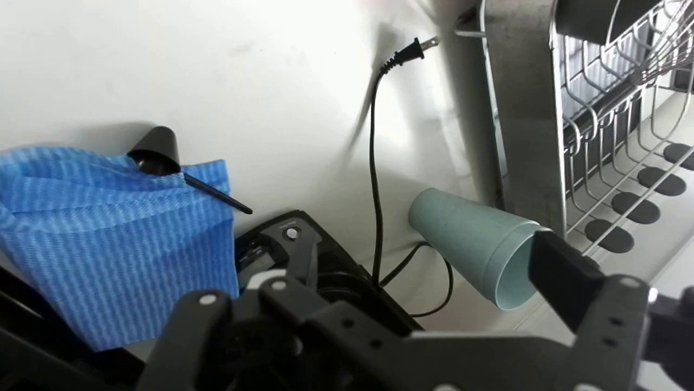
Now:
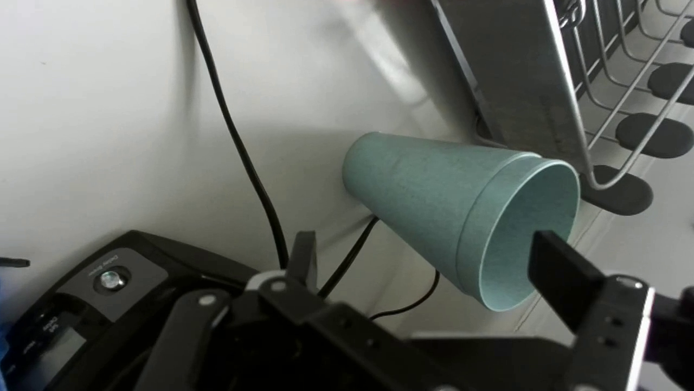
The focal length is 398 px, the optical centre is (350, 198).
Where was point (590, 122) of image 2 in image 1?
[570, 218]
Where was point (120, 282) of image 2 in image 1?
[296, 236]
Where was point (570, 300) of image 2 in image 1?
on the gripper
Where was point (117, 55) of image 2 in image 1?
[332, 114]
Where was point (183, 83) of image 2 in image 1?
[353, 135]
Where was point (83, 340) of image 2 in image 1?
[273, 262]
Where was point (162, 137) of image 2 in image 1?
[333, 161]
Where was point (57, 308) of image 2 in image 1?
[261, 241]
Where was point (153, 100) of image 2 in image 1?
[337, 140]
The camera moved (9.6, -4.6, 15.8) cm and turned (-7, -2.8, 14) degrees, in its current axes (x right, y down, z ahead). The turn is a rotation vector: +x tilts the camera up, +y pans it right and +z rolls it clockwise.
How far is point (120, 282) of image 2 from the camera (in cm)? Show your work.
In image 1: (296, 236)
Lens distortion: small
With the camera's turn undone = (296, 236) rotated by (7, 2.8, -14) degrees = (321, 197)
Shift in x = 321 - 120 = 201 px
Pixels from centre = 321 - 350 = -29 px
Depth = (focal length * move right - pixels from centre * move ahead) / shift = (398 * 9.6 - (-29) * 15.8) / 201 = (3820.8 - (-458.2)) / 201 = 4279 / 201 = 21.3 cm
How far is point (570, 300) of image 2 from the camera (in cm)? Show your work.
In image 1: it moves with the camera, so can't triangulate
Depth: about 13.2 cm
